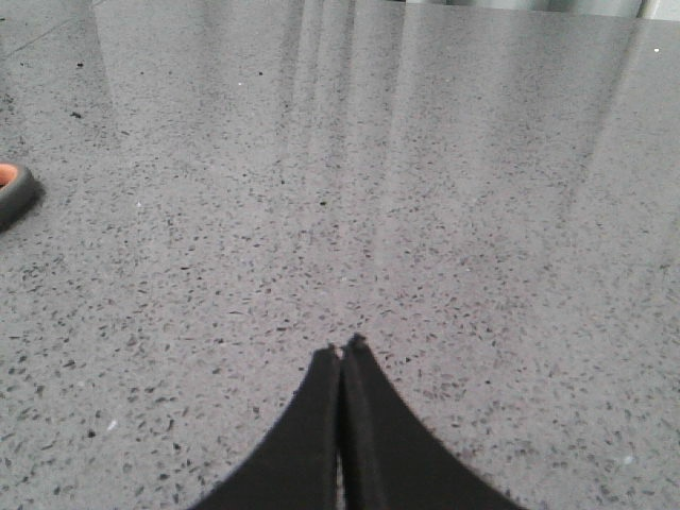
[request] Determine the lateral and vertical displacement of the end effector required to align it with the scissors at pixel [15, 191] in the end effector's frame. [cm] A rough figure will do.
[reply] left by 14 / up by 1
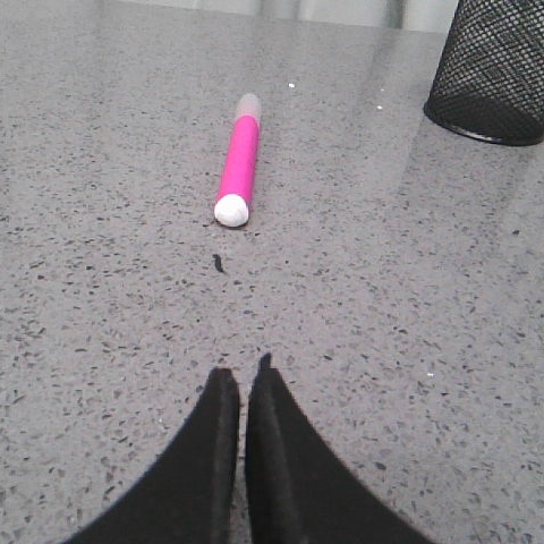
[request] Determine the lateral and vertical displacement of the end effector required to align it with the bin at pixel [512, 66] in the end effector's frame. [cm] A rough figure will do.
[reply] right by 16 / up by 6
